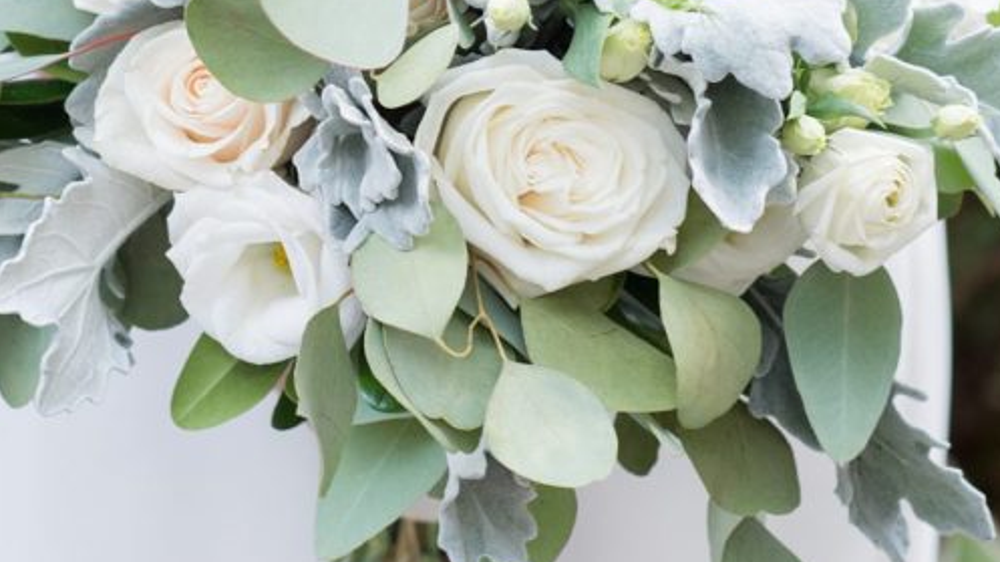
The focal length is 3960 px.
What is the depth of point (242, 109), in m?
1.076
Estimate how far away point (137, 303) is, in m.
1.160
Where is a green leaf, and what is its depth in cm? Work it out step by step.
Pixel: (842, 353)
Edges: (842, 272), (846, 464)
Span in pixels = sqrt((846 - 842)**2 + (464 - 272)**2) = 192 px
Physical span ~ 5.3 cm
Depth = focal length * physical span / span in pixels = 3960 * 5.3 / 192 = 109.3 cm
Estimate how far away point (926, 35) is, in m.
1.094
